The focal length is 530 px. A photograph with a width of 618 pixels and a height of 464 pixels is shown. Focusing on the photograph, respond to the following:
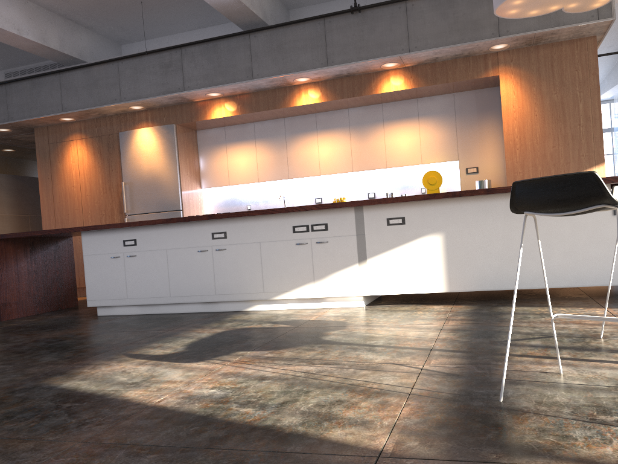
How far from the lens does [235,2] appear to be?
6.25 m

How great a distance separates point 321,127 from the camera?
766 centimetres

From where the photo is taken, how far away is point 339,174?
25.2 feet

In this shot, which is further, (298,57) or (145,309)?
(298,57)

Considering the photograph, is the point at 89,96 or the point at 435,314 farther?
the point at 89,96

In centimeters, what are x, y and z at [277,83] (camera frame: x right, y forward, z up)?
(-72, 700, 210)

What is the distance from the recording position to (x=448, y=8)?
6.09 meters

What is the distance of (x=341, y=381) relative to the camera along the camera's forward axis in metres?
2.47

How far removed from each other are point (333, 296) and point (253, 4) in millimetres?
3896

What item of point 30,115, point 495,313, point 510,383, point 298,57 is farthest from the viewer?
point 30,115

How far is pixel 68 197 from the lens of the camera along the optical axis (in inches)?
327

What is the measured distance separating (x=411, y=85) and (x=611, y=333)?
14.7 feet

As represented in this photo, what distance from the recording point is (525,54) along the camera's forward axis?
6314 millimetres

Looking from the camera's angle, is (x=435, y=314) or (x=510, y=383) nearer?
(x=510, y=383)

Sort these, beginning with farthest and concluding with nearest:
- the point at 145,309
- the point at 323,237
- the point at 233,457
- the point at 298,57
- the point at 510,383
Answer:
the point at 298,57 → the point at 145,309 → the point at 323,237 → the point at 510,383 → the point at 233,457

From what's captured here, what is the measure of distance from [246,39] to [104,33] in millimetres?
2718

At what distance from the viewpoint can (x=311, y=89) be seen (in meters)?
7.11

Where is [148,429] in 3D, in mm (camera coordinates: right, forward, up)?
(-689, 2009, -699)

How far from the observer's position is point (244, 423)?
2002 mm

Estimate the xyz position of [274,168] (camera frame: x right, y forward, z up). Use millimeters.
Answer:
(-850, 7893, 1113)

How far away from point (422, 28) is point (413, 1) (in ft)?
1.09

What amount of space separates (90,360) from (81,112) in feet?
17.9

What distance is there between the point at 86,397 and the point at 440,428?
66.4 inches
